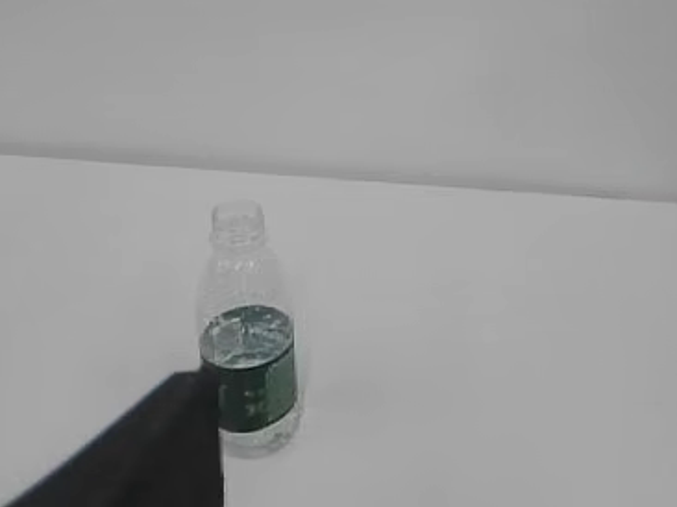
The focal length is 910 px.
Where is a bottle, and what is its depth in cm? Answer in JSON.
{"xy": [243, 306], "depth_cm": 53.7}
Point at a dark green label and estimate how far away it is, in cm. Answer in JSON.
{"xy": [246, 343], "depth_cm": 53.9}
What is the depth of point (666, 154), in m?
0.869
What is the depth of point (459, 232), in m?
0.818
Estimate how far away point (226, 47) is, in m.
0.830
